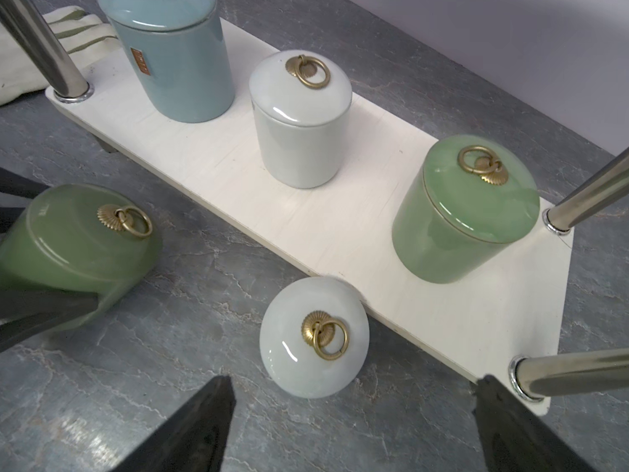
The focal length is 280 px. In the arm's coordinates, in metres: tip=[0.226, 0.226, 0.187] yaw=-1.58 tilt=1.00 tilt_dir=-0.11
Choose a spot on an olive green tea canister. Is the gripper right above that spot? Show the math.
Olive green tea canister: pixel (470, 204)
Spot straight below the gripper: (320, 405)
Offset right in the image ~ 0.075 m
Offset up in the image ~ 0.098 m
Image right, in the arm's axes = (cos(yaw), sin(yaw)) = (cos(-1.58), sin(-1.58)) = (-0.009, -1.000)
Image up, in the arm's axes = (-sin(yaw), cos(yaw)) = (1.000, -0.009)
Move = offset right * image right + offset up * image up = 0.075 * (-0.009, -1.000) + 0.098 * (1.000, -0.009) = (0.097, -0.076) m
Goal = tip + move = (0.226, 0.226) + (0.097, -0.076) = (0.323, 0.150) m
Distance to move = sqrt(0.097**2 + (-0.076)**2) = 0.123 m
Lined up (within 0.02 m)? 0.123 >= 0.02, so no
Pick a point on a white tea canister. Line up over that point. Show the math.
White tea canister: pixel (313, 334)
Spot straight below the gripper: (320, 405)
Offset right in the image ~ -0.012 m
Offset up in the image ~ 0.036 m
Image right, in the arm's axes = (cos(yaw), sin(yaw)) = (cos(-1.58), sin(-1.58)) = (-0.009, -1.000)
Image up, in the arm's axes = (-sin(yaw), cos(yaw)) = (1.000, -0.009)
Move = offset right * image right + offset up * image up = -0.012 * (-0.009, -1.000) + 0.036 * (1.000, -0.009) = (0.036, 0.012) m
Goal = tip + move = (0.226, 0.226) + (0.036, 0.012) = (0.262, 0.238) m
Distance to move = sqrt(0.036**2 + 0.012**2) = 0.038 m
Already lined up (within 0.02 m)? 0.038 >= 0.02, so no
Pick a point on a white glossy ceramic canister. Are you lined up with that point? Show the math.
White glossy ceramic canister: pixel (299, 83)
Spot straight below the gripper: (320, 405)
Offset right in the image ~ -0.036 m
Offset up in the image ~ 0.177 m
Image right, in the arm's axes = (cos(yaw), sin(yaw)) = (cos(-1.58), sin(-1.58)) = (-0.009, -1.000)
Image up, in the arm's axes = (-sin(yaw), cos(yaw)) = (1.000, -0.009)
Move = offset right * image right + offset up * image up = -0.036 * (-0.009, -1.000) + 0.177 * (1.000, -0.009) = (0.177, 0.034) m
Goal = tip + move = (0.226, 0.226) + (0.177, 0.034) = (0.403, 0.260) m
Distance to move = sqrt(0.177**2 + 0.034**2) = 0.180 m
Lined up (within 0.02 m)? 0.180 >= 0.02, so no
